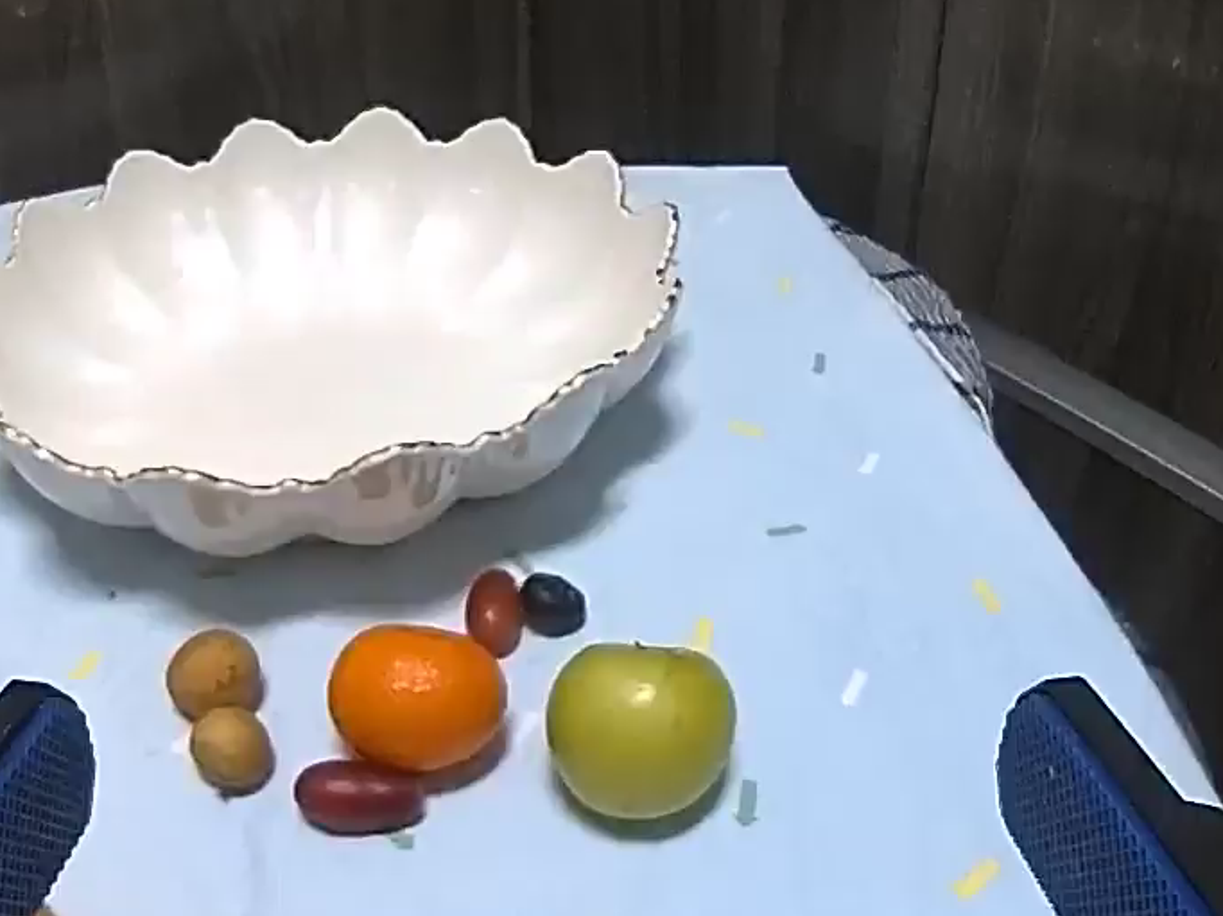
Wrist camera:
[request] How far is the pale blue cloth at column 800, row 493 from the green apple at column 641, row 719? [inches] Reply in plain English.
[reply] Straight-line distance, the pale blue cloth at column 800, row 493 to the green apple at column 641, row 719: 6.0 in.
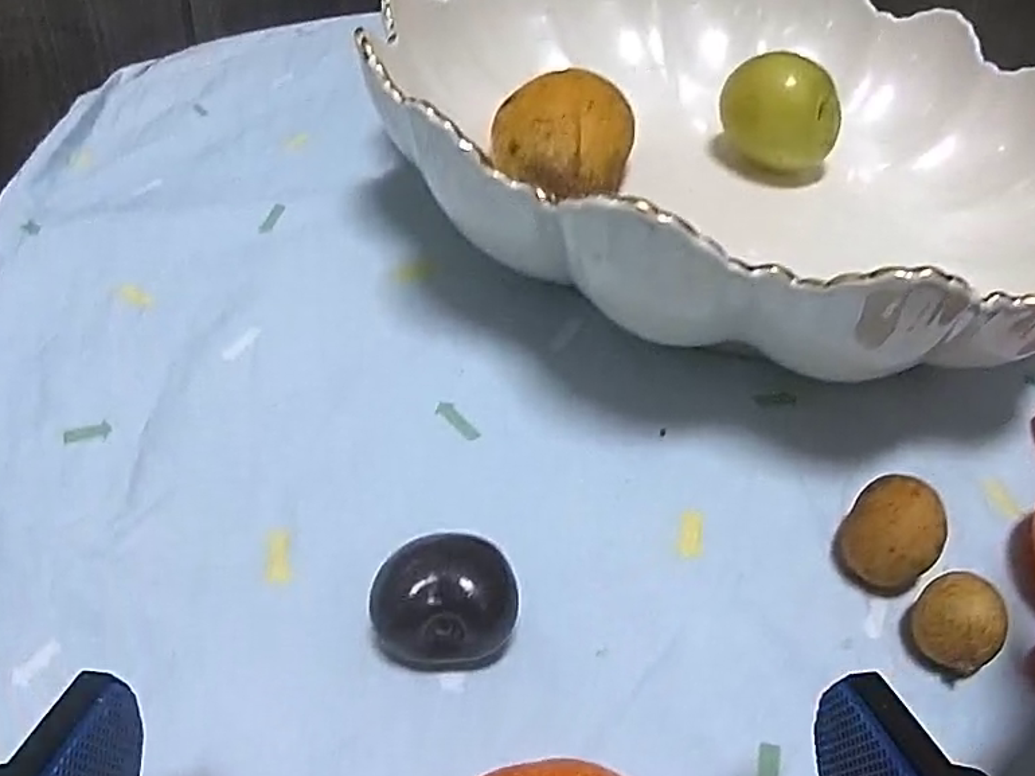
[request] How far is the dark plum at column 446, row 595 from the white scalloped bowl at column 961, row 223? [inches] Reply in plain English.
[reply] Straight-line distance, the dark plum at column 446, row 595 to the white scalloped bowl at column 961, row 223: 10.2 in.
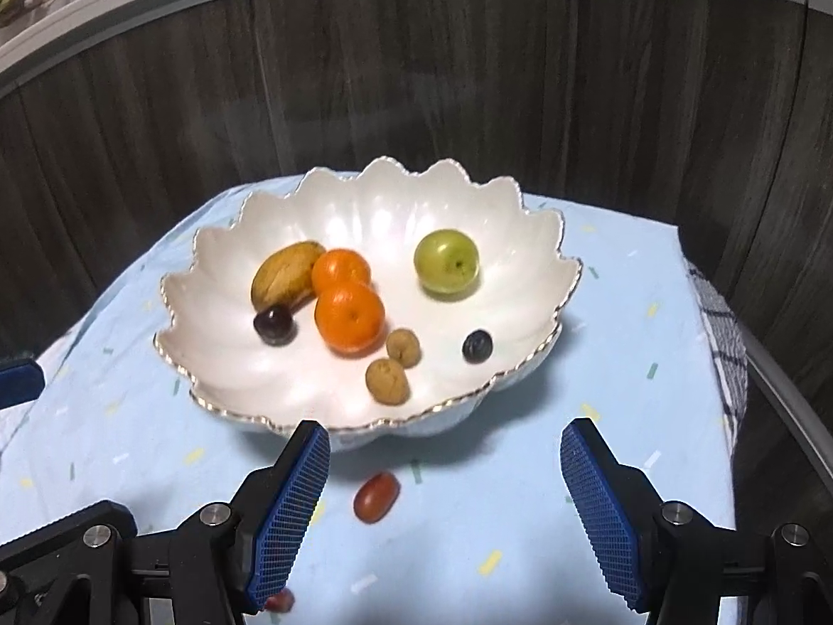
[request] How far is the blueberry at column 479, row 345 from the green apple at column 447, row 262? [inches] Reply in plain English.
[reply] Straight-line distance, the blueberry at column 479, row 345 to the green apple at column 447, row 262: 2.7 in.
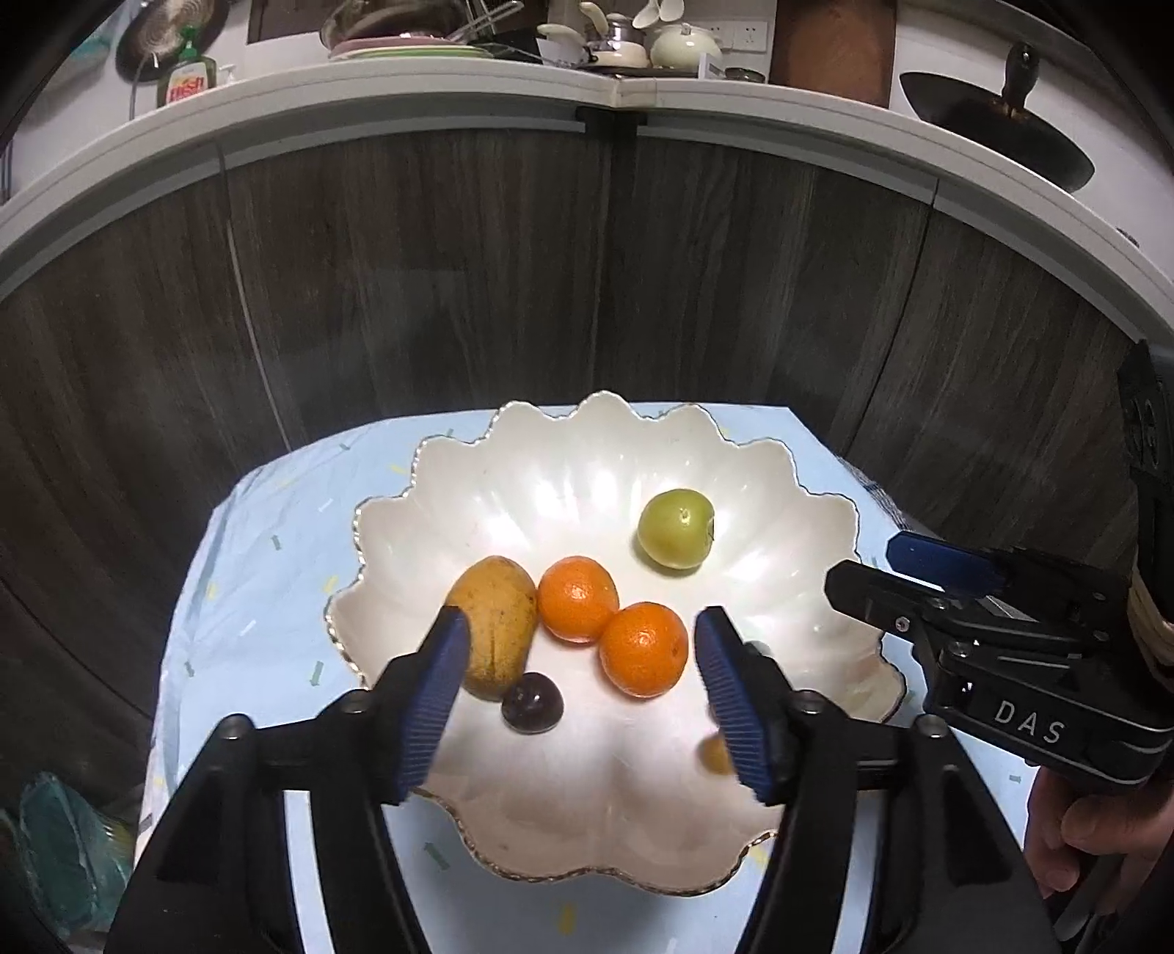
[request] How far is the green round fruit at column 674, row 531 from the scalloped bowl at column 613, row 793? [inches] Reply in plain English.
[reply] Straight-line distance, the green round fruit at column 674, row 531 to the scalloped bowl at column 613, row 793: 5.7 in.
